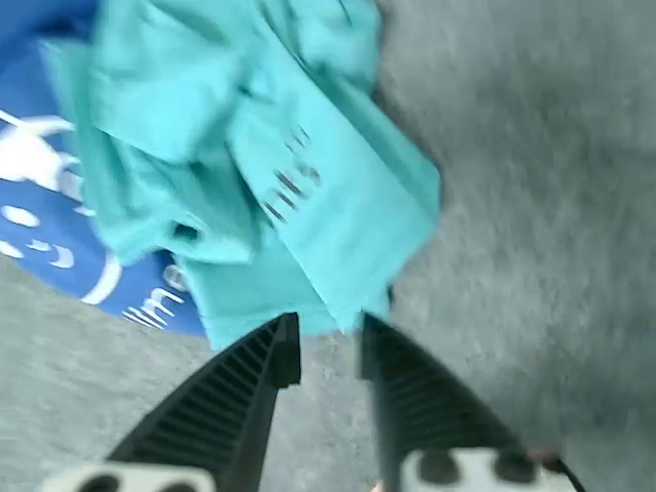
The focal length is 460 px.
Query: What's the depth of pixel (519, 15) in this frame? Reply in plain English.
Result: From the lens, pixel (519, 15) is about 8.8 inches away.
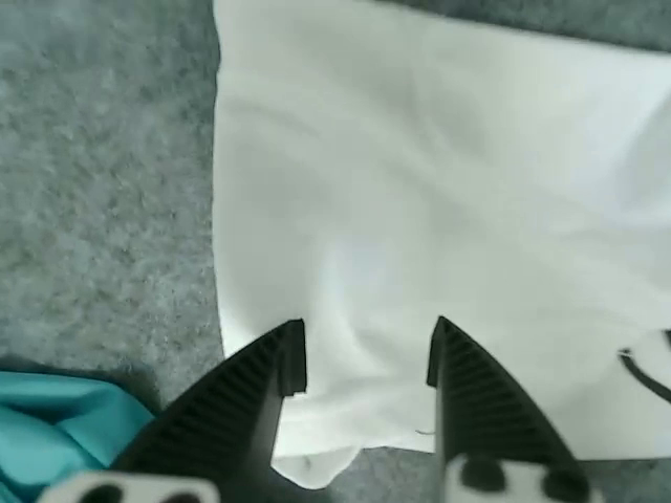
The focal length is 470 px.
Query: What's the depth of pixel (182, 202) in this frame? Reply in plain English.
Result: From the lens, pixel (182, 202) is about 6.2 inches away.
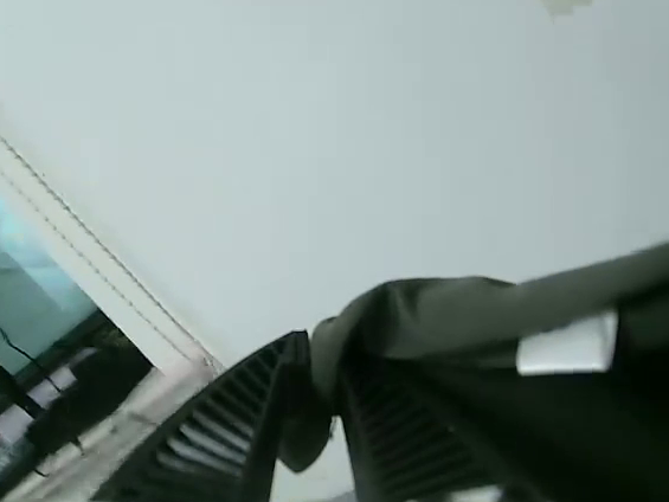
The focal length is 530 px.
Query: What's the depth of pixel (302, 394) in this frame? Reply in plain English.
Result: From the lens, pixel (302, 394) is about 4.9 inches away.
